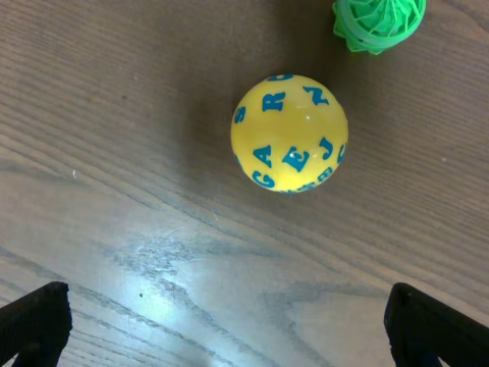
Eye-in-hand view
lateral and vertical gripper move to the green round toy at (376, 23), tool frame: 9 cm right / 7 cm up.
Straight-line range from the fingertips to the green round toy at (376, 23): 19 cm.
